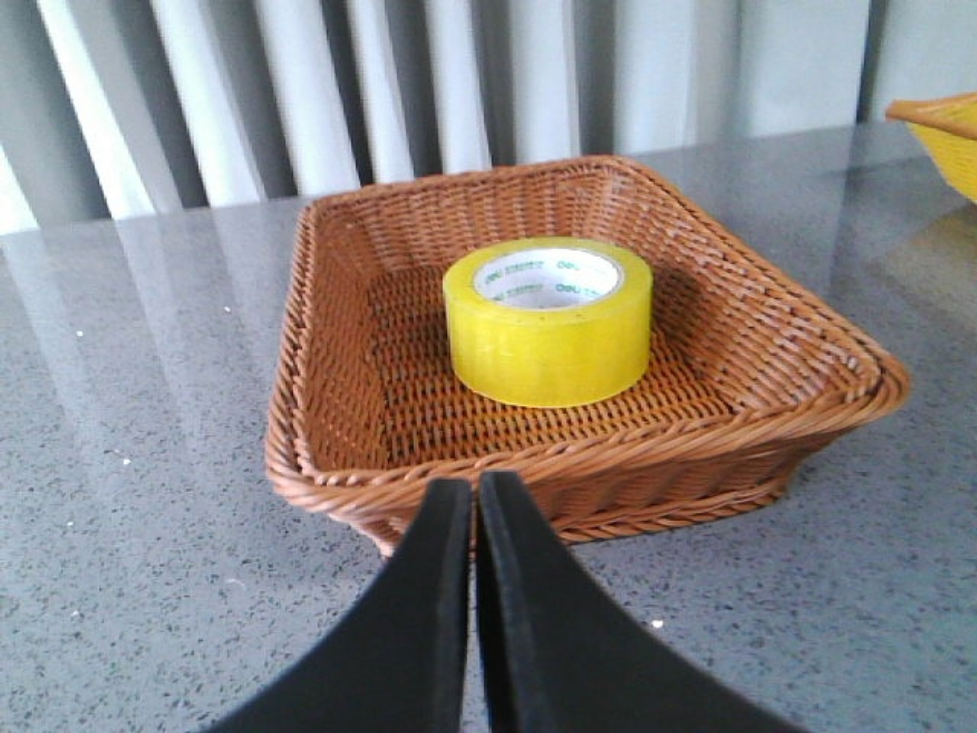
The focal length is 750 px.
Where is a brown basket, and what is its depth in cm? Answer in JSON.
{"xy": [760, 374], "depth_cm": 35.4}
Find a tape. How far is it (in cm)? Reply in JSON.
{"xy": [547, 312], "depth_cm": 36.2}
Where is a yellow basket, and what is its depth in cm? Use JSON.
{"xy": [944, 122], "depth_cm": 54.8}
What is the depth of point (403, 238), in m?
0.541
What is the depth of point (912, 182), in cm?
64.7
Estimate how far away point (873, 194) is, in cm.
63.0
